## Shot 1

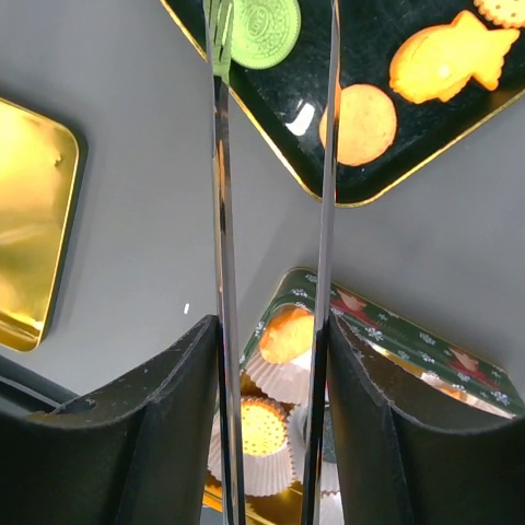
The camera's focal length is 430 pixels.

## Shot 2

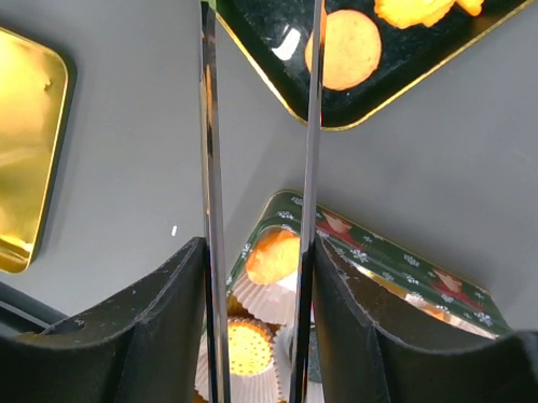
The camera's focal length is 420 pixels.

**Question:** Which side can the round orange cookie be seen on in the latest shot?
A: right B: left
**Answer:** A

